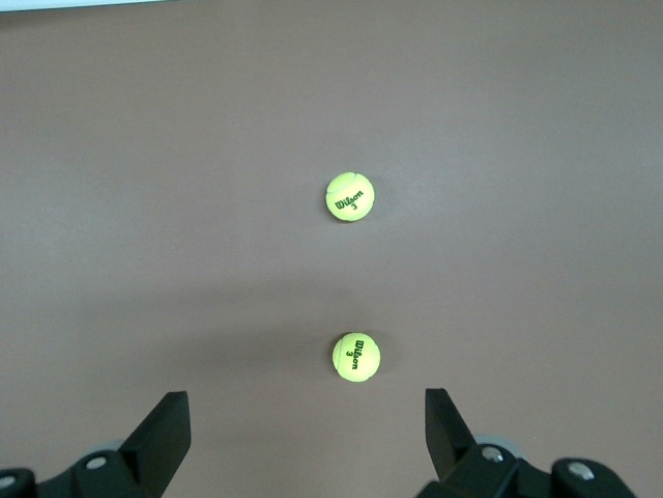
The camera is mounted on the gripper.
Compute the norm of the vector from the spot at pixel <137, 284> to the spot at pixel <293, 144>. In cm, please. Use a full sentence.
As the crow flies, the spot at pixel <137, 284> to the spot at pixel <293, 144> is 32.1 cm.

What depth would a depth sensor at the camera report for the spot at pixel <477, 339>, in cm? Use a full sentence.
The spot at pixel <477, 339> is at a depth of 61.5 cm.

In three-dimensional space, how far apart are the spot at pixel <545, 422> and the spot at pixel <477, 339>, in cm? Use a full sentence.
The Euclidean distance from the spot at pixel <545, 422> to the spot at pixel <477, 339> measures 17.2 cm.

